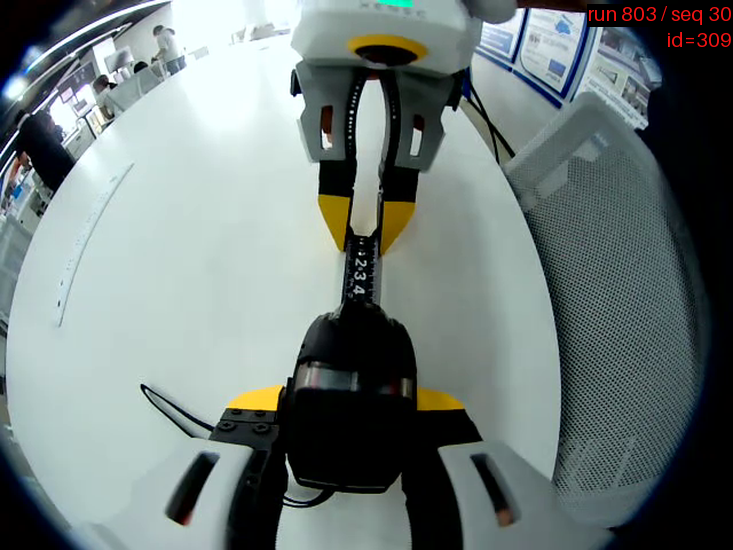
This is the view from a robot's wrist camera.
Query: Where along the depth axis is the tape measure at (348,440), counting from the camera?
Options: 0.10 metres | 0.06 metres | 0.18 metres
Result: 0.06 metres
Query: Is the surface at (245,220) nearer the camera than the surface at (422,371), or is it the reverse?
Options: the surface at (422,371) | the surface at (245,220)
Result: the surface at (422,371)
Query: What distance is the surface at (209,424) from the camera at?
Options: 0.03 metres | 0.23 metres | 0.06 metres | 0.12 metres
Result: 0.12 metres
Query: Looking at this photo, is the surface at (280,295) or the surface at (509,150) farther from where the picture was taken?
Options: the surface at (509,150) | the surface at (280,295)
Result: the surface at (509,150)
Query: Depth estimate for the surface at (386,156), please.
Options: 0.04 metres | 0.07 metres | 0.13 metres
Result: 0.13 metres
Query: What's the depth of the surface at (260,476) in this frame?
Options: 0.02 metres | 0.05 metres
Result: 0.05 metres
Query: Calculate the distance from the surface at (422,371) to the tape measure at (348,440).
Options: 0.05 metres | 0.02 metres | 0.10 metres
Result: 0.10 metres
